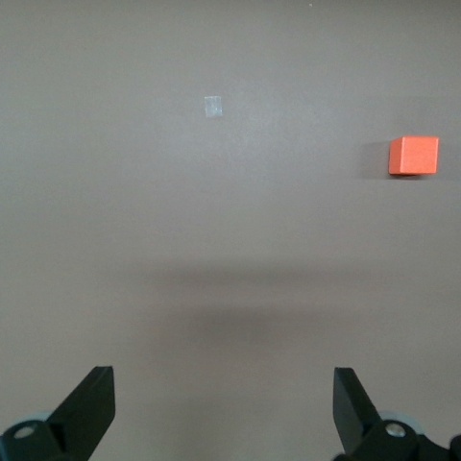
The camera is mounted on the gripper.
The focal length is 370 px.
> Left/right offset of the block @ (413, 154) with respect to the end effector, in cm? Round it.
Seen from the wrist camera, the block @ (413, 154) is offset from the fingertips by 23 centimeters to the right.
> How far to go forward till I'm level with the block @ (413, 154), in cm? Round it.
Along where the gripper points, the separation between its tips and the block @ (413, 154) is 35 centimeters.
